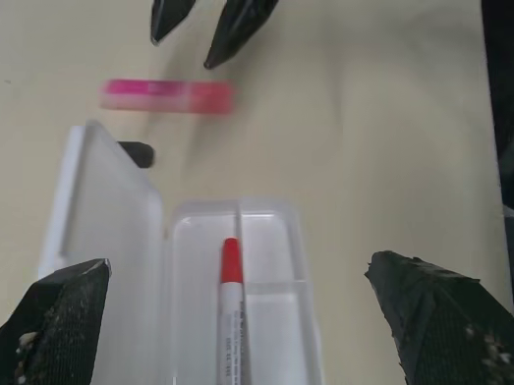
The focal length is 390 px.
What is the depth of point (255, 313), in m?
0.228
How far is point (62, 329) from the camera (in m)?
0.072
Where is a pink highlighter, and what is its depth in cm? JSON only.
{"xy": [142, 95], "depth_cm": 32.1}
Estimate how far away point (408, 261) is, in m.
0.089
